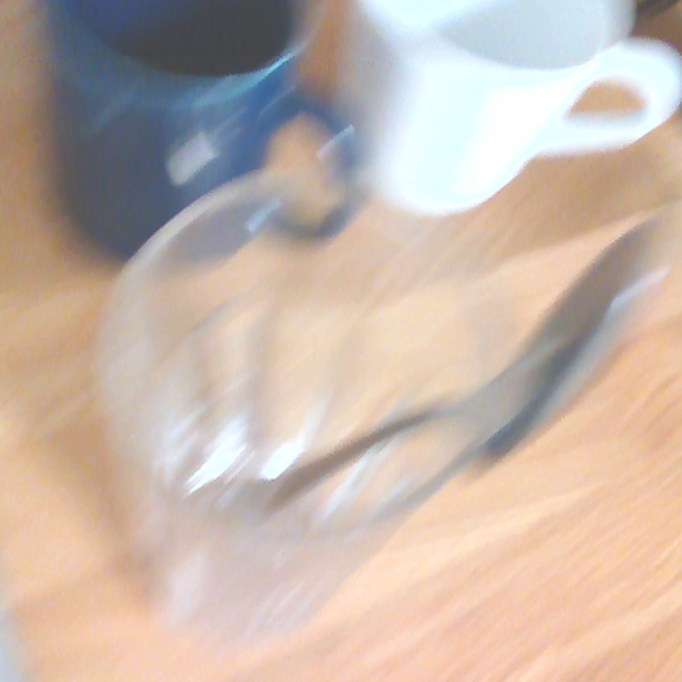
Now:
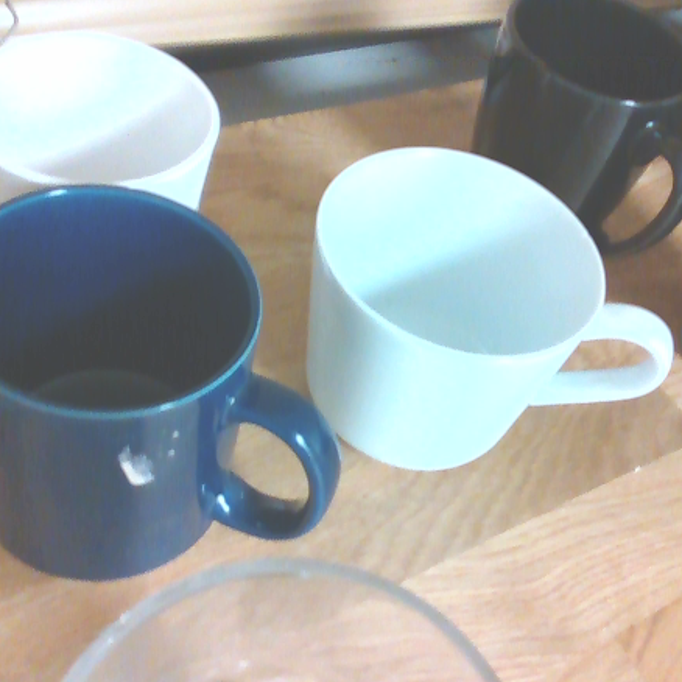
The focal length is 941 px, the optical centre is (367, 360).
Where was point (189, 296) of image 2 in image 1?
[237, 21]
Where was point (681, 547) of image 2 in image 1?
[655, 289]
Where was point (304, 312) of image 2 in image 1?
[336, 60]
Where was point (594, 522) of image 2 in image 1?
[581, 263]
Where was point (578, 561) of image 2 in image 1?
[563, 292]
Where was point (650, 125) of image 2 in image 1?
out of view
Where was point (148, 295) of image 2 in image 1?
[200, 19]
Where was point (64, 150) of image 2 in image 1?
out of view
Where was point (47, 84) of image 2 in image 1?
out of view
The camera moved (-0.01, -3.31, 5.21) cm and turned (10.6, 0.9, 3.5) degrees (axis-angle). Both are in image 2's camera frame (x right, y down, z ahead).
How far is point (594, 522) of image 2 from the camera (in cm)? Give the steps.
In image 1: (581, 263)
Lens distortion: small
With the camera's turn undone = (581, 263) rotated by (-10.6, -0.9, -3.5) degrees = (564, 425)
Parallax in y = 425 - 522 = -97 px
Pixels from centre = 425 - 360 = 65 px
Depth = (focal length * move down - pixels from centre * move ahead) / parallax = (941 * (-3.31) - 65 * 5.21) / (-97) = (-3114.71 - 338.65) / (-97) = -3453.36 / (-97) = 35.6 cm
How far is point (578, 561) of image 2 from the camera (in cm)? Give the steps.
In image 1: (563, 292)
Lens distortion: small
With the camera's turn undone = (563, 292) rotated by (-10.6, -0.9, -3.5) degrees = (549, 455)
Parallax in y = 455 - 561 = -106 px
Pixels from centre = 455 - 360 = 95 px
Depth = (focal length * move down - pixels from centre * move ahead) / parallax = (941 * (-3.31) - 95 * 5.21) / (-106) = (-3114.71 - 494.95) / (-106) = -3609.66 / (-106) = 34.1 cm
